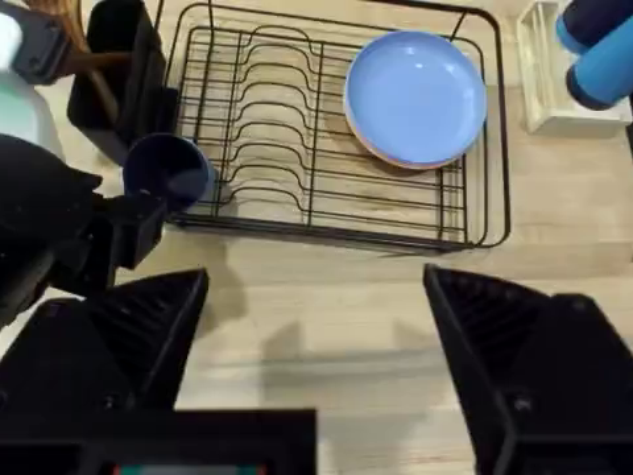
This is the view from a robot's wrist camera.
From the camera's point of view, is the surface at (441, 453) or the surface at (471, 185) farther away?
surface at (471, 185)
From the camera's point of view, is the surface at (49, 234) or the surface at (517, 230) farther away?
surface at (517, 230)
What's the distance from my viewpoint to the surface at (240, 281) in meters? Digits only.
0.558
